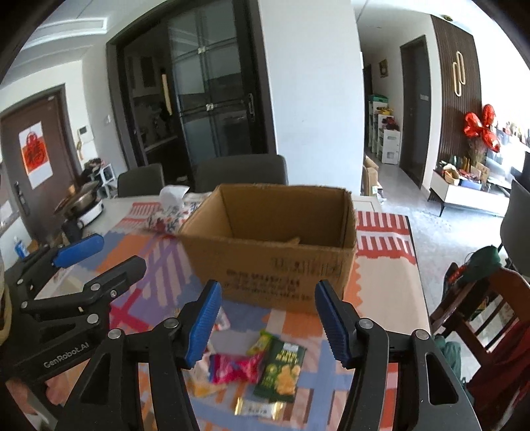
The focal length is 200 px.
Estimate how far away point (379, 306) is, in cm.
28.4
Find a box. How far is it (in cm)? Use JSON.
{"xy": [223, 228], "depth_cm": 39.0}
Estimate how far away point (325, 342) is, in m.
0.25
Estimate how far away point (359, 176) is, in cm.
128.8
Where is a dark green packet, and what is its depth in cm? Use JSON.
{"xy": [277, 385], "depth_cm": 19.9}
